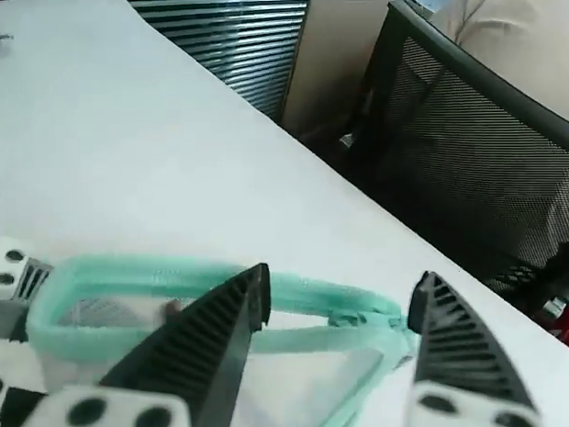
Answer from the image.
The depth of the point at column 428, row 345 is 9.4 cm.
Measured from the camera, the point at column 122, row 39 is 60.7 cm away.
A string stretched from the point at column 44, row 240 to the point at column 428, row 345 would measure 35.3 cm.
